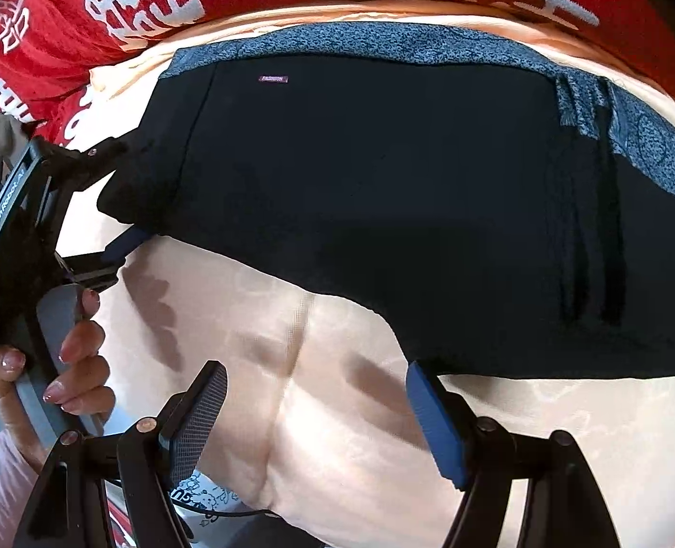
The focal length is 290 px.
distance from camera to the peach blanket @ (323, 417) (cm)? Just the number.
18.3

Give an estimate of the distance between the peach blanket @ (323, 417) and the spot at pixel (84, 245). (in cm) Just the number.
37.1

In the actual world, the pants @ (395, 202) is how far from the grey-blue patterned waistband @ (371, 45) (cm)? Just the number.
11.3

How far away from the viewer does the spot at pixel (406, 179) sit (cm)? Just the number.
14.5

